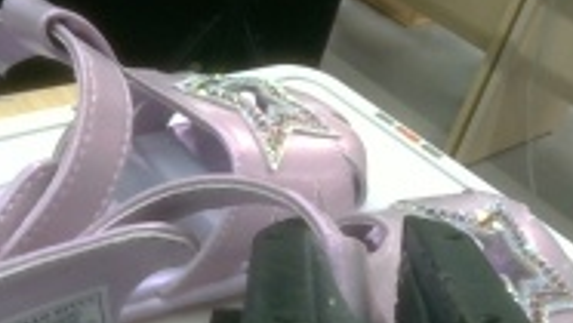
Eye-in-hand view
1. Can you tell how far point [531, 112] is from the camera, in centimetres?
199.3 cm
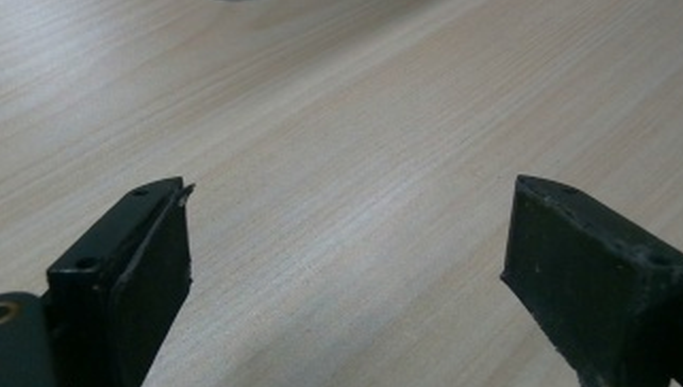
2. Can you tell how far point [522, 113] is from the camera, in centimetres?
18.0 cm
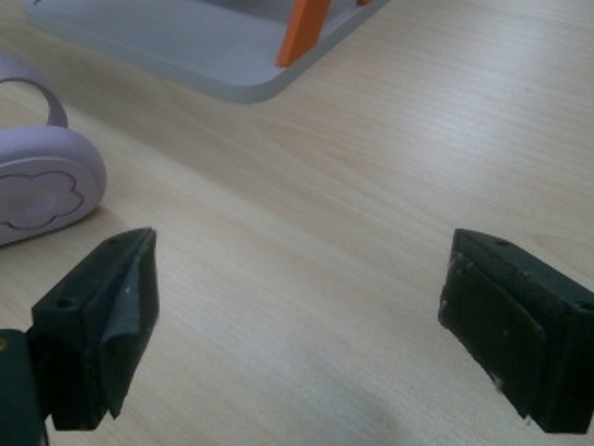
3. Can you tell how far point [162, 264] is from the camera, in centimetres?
16.3 cm
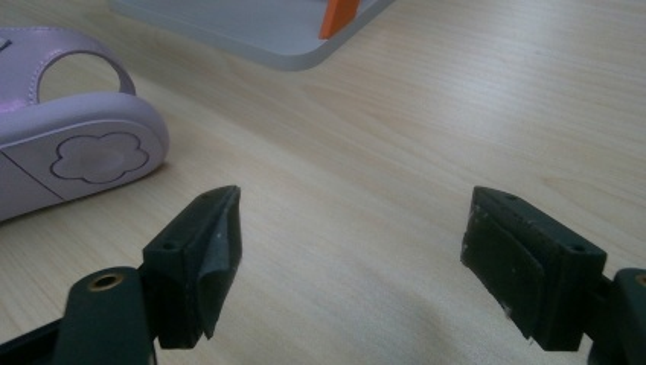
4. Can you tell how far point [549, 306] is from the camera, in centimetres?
6.5 cm
